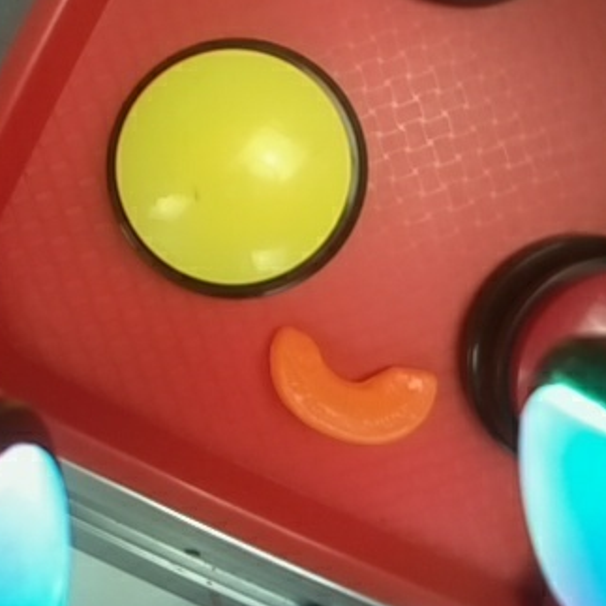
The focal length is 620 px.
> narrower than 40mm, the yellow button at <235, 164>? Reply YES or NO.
NO
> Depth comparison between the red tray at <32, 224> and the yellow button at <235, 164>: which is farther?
The red tray
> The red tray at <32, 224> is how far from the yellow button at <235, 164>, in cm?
Approx. 8.3cm
